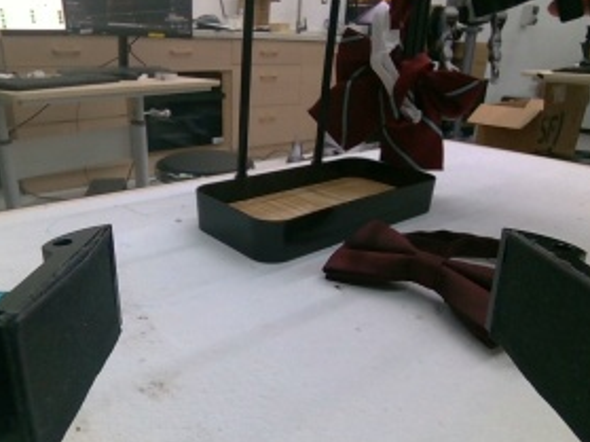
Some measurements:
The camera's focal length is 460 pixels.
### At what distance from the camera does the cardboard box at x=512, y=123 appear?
approximately 2138 millimeters

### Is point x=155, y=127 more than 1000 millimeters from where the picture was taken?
yes

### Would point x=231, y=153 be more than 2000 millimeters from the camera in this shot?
no

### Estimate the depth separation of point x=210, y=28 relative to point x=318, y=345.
approximately 2550 millimeters

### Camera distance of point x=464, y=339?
approximately 235 millimeters

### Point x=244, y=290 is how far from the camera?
approximately 269 millimeters

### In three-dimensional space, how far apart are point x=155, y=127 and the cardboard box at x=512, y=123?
approximately 1935 millimeters

